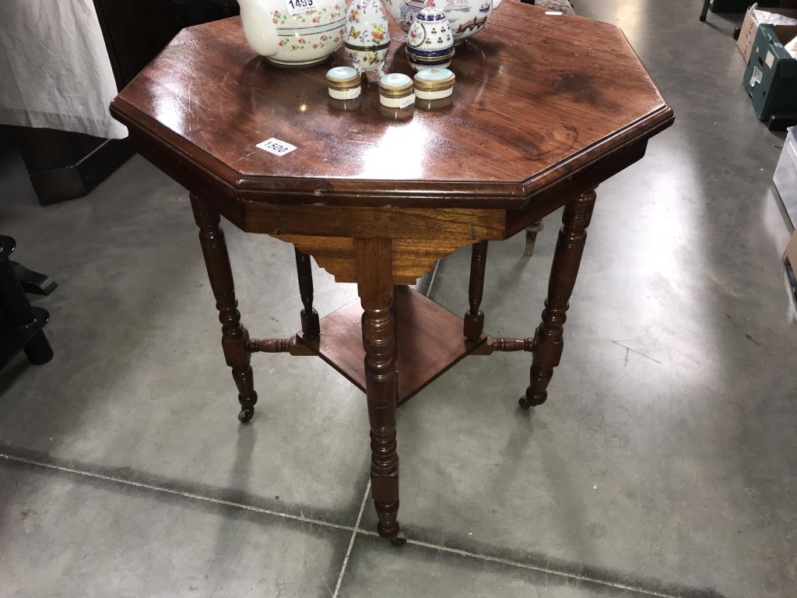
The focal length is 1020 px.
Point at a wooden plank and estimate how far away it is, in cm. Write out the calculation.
Pixel: (413, 337)
Endpoints: (300, 340), (484, 340)
Span in pixels = 484 − 300 = 184 px
Physical span ≈ 34.3 cm
Depth = focal length × physical span ÷ span in pixels = 1020 × 34.3 ÷ 184 = 190.1 cm
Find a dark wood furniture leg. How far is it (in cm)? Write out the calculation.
Pixel: (380, 377)
Endpoints: (375, 238), (394, 542)
Span in pixels = √((394 − 375)² + (542 − 238)²) = 305 px
Physical span ≈ 43.5 cm
Depth = focal length × physical span ÷ span in pixels = 1020 × 43.5 ÷ 305 = 145.5 cm
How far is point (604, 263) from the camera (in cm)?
236.3
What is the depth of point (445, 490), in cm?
178.2
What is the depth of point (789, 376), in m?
2.009
